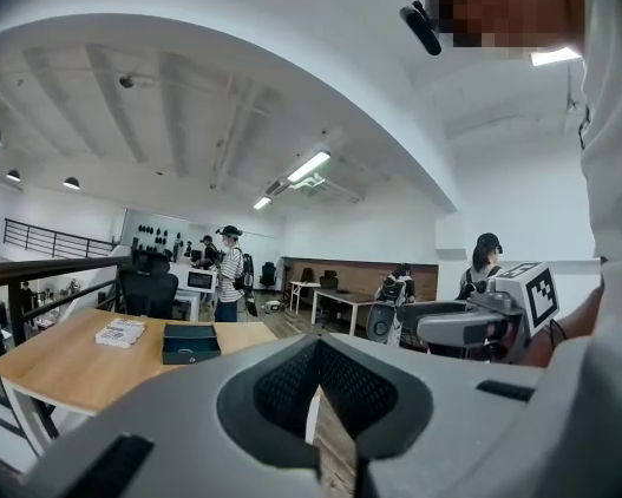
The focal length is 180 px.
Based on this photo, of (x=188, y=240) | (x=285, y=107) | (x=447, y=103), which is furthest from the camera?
(x=188, y=240)

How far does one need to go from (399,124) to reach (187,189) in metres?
6.434

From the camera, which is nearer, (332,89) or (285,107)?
(332,89)

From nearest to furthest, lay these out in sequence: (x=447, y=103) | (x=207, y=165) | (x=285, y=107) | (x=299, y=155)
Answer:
1. (x=447, y=103)
2. (x=285, y=107)
3. (x=299, y=155)
4. (x=207, y=165)

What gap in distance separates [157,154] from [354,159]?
5.127m

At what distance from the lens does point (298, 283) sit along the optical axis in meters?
4.180

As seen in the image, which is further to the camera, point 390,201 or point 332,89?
point 390,201

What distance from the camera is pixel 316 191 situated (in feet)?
14.567

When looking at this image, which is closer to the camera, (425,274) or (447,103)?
(447,103)

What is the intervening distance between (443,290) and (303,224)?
13.925 feet

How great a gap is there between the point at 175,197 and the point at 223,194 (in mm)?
1663

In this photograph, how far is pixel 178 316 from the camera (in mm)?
1444

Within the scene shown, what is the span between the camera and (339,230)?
4.275 m

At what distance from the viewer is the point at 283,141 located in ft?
9.922

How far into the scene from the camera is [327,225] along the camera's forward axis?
4.653 meters

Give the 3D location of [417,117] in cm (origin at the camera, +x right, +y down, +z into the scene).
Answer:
(106.0, -132.2, 137.6)

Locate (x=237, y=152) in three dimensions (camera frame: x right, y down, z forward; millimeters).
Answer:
(-1648, -2159, 3552)

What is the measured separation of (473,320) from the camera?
132 millimetres

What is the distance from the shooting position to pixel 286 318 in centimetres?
369.4

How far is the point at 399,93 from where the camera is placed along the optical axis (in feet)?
3.933

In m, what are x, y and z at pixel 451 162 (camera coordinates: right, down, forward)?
(1.971, -1.222, 1.959)

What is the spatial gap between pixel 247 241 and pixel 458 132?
6.075 metres

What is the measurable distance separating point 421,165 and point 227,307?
98.85 inches
